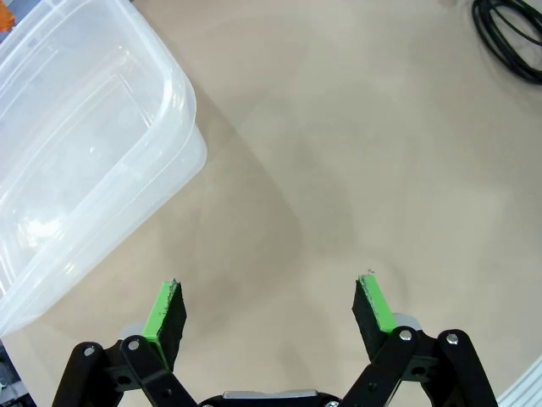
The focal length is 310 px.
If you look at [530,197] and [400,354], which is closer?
[400,354]

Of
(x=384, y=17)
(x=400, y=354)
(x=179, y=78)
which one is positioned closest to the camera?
(x=400, y=354)

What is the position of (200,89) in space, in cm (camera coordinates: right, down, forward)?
(-6.5, -11.0, 26.4)

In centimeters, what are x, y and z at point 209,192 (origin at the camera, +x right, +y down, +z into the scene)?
(-5.1, -1.4, 25.3)

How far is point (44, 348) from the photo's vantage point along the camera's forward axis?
0.259 m

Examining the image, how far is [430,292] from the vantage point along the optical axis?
22.5cm

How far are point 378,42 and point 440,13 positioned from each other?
97mm

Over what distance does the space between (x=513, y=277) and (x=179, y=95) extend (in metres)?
0.305

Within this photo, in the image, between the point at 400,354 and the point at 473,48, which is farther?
the point at 473,48

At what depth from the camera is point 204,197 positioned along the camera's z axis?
0.253 meters

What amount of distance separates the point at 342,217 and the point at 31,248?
0.319 meters

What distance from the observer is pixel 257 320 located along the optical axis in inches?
9.41

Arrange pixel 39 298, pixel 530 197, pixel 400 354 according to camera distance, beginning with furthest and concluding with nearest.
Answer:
pixel 530 197, pixel 39 298, pixel 400 354

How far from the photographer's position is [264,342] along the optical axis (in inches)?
9.31

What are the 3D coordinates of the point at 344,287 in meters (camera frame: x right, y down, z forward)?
(0.059, 0.062, 0.234)

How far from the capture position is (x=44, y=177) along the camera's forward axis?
0.265 metres

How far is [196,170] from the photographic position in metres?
0.250

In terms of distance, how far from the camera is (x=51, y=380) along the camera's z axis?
255 millimetres

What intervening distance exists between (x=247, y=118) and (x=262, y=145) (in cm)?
2.9

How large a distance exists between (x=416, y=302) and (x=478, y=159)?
13.9 cm

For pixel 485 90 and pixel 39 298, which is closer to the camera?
pixel 39 298

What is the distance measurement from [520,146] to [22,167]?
532mm

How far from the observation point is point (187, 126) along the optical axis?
0.500 feet
